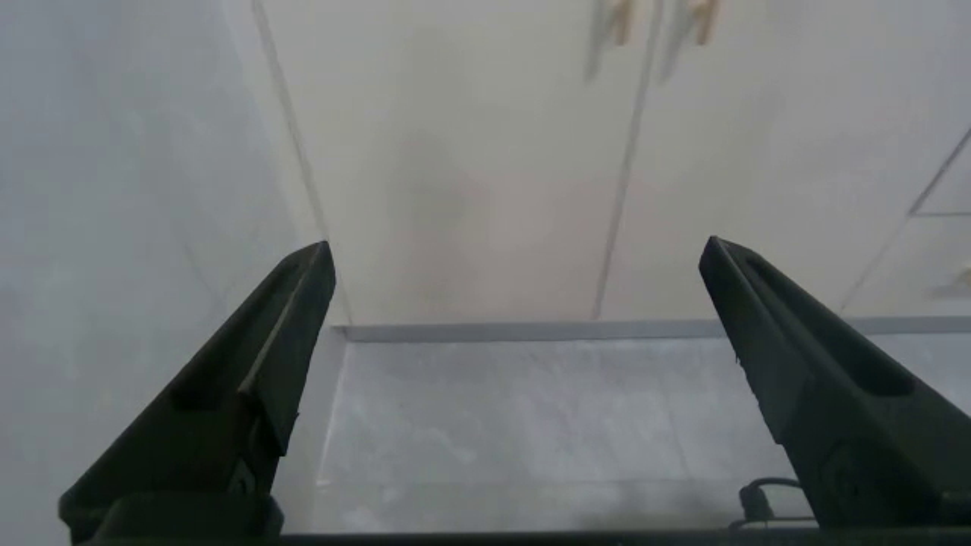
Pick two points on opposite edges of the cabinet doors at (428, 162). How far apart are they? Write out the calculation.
True span ≈ 37.9 cm
Endpoints: (311, 162), (624, 162)
Span in the image = 624 - 311 = 313 px
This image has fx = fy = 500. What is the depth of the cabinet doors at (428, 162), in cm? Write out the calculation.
Distance from the camera = focal length * true span / span in the image = 500 * 37.9 / 313 = 60.5 cm
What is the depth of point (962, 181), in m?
0.644
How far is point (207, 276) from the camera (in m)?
0.455
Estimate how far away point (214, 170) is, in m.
0.463
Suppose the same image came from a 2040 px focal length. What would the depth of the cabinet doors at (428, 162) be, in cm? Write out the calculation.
Distance from the camera = focal length * true span / span in the image = 2040 * 37.9 / 313 = 247.0 cm
